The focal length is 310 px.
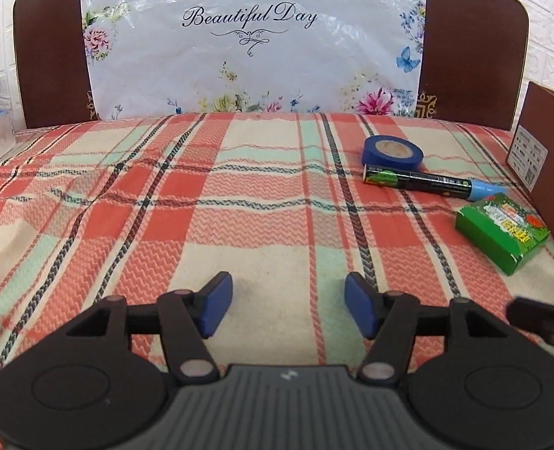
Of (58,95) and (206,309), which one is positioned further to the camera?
(58,95)

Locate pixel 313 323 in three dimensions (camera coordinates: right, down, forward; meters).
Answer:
(0.016, 0.045, 0.135)

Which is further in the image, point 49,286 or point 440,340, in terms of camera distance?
point 49,286

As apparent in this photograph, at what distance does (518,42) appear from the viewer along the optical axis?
0.304 m

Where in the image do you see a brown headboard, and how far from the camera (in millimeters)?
(474, 46), 319 millimeters

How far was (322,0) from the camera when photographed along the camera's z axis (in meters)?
0.297

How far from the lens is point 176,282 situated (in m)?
0.152

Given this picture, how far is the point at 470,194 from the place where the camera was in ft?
0.704

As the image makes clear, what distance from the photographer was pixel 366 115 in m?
0.357

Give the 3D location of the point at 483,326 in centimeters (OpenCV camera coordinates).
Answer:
(6.0, 3.1, 7.2)

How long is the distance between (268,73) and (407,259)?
295 mm

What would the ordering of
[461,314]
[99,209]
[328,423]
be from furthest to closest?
[99,209] > [461,314] > [328,423]

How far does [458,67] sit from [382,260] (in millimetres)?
357

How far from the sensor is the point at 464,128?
344mm

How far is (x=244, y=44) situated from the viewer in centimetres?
33.0

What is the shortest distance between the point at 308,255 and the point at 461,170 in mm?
196

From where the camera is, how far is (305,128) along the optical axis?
1.022 feet

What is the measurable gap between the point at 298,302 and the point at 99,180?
18.8 cm
